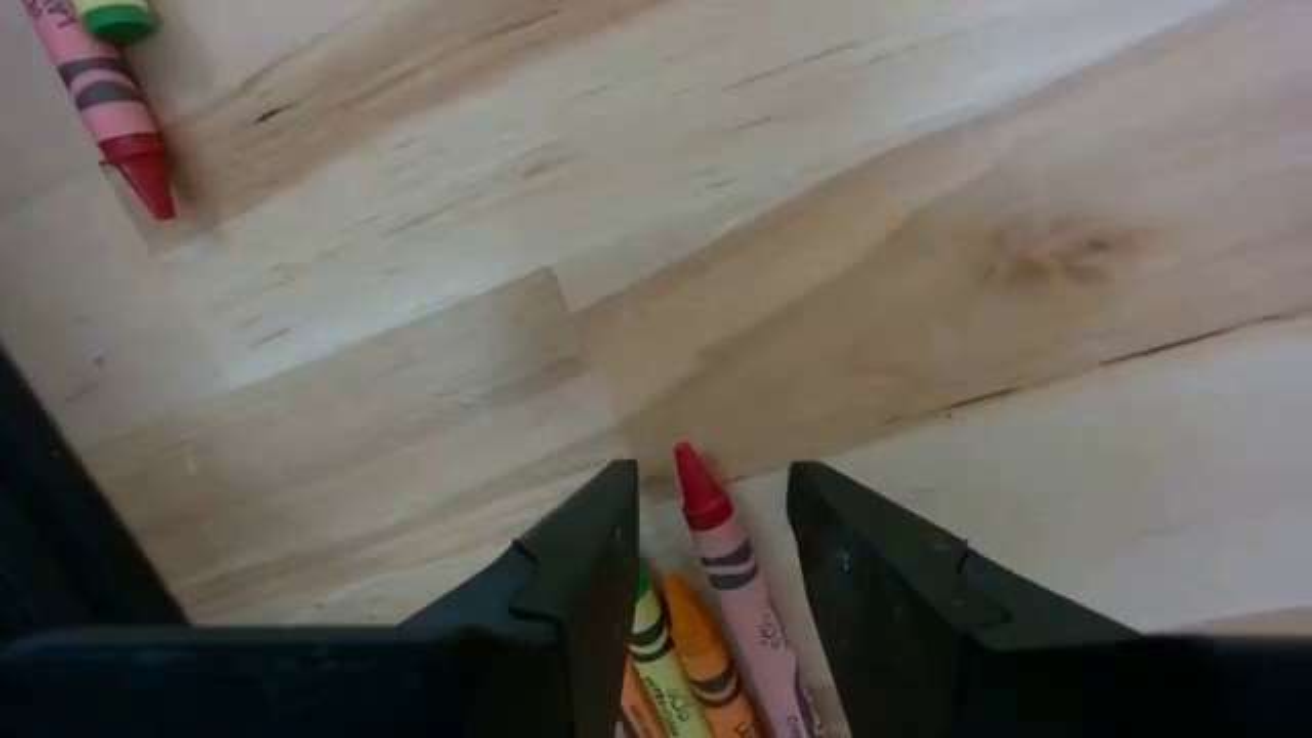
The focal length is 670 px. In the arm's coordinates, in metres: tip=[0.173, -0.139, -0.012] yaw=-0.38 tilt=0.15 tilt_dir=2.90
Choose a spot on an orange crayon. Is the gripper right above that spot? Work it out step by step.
Orange crayon: at (700, 644)
Spot straight below the gripper: (723, 490)
Offset right in the image ≈ -0.003 m
Offset up in the image ≈ -0.026 m
Image right, in the arm's axes = (cos(yaw), sin(yaw)) = (cos(-0.38), sin(-0.38)) = (0.929, -0.371)
Image up, in the arm's axes = (-sin(yaw), cos(yaw)) = (0.371, 0.929)
Move = offset right * image right + offset up * image up = -0.003 * (0.929, -0.371) + (-0.026) * (0.371, 0.929) = (-0.012, -0.023) m
Target = tip + move = (0.173, -0.139) + (-0.012, -0.023) = (0.161, -0.162) m
Length of the move = sqrt((-0.012)^2 + (-0.023)^2) = 0.026 m
Lined up (within 0.02 m)? 0.026 >= 0.02, so no
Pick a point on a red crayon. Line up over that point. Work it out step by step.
Red crayon: at (89, 60)
Spot straight below the gripper: (723, 490)
Offset right in the image ≈ -0.098 m
Offset up in the image ≈ 0.067 m
Image right, in the arm's axes = (cos(yaw), sin(yaw)) = (cos(-0.38), sin(-0.38)) = (0.929, -0.371)
Image up, in the arm's axes = (-sin(yaw), cos(yaw)) = (0.371, 0.929)
Move = offset right * image right + offset up * image up = -0.098 * (0.929, -0.371) + 0.067 * (0.371, 0.929) = (-0.066, 0.099) m
Target = tip + move = (0.173, -0.139) + (-0.066, 0.099) = (0.107, -0.040) m
Length of the move = sqrt((-0.066)^2 + 0.099^2) = 0.119 m
Lined up before the move (within 0.02 m)? 0.119 >= 0.02, so no
